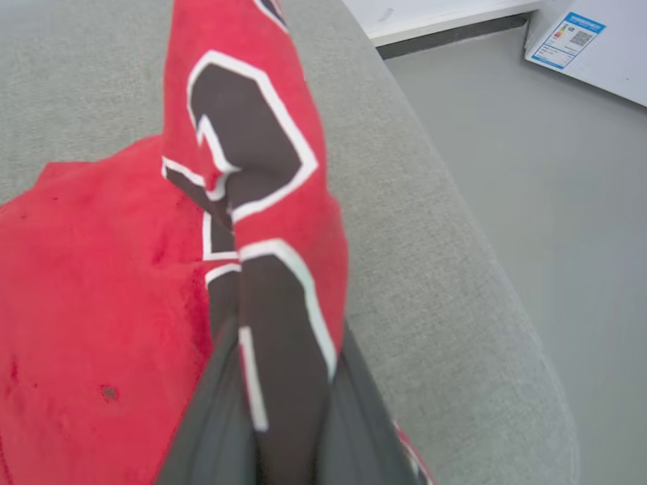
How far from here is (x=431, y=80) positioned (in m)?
0.782

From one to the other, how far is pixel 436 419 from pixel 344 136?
0.174 m

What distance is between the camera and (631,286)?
2.132 ft

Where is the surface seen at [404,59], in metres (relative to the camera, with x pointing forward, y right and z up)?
(0.814, 0.185, 0.422)

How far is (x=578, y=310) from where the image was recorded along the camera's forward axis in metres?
0.620

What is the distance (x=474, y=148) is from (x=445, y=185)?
548mm

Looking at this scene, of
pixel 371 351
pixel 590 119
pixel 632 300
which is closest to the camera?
pixel 371 351

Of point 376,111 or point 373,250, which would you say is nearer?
point 373,250

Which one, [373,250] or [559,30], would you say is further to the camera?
[559,30]

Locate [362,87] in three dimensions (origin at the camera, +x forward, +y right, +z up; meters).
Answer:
(0.256, 0.028, 0.113)

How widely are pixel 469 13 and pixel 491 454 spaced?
848mm

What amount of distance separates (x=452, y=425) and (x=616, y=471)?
1.867 ft

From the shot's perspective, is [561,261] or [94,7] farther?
[561,261]

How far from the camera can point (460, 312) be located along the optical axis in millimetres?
204

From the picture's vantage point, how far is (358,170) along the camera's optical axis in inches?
8.86

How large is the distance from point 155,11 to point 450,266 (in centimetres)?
28.5

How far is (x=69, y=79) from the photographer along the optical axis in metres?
0.214

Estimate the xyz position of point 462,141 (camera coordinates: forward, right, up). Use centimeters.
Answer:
(72.0, 27.3, 20.0)

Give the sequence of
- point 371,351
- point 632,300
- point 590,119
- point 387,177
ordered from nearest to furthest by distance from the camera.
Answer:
point 371,351 → point 387,177 → point 632,300 → point 590,119

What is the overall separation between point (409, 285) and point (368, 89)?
0.146m

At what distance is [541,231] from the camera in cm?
66.5

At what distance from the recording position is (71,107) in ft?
0.674

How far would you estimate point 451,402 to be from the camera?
185 millimetres
